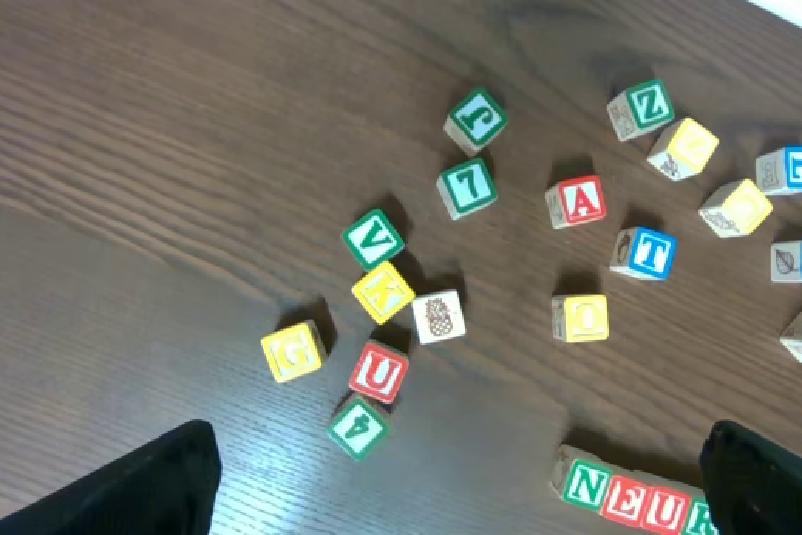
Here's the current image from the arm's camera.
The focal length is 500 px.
real distance the block at column 736, row 209 to the yellow-topped cube at column 688, row 143 ... 58 millimeters
real distance the yellow-faced cube at column 578, row 310 to the yellow cube at column 382, row 293 ... 131 millimeters
camera-to-block at column 736, row 209 distance ... 353 millimeters
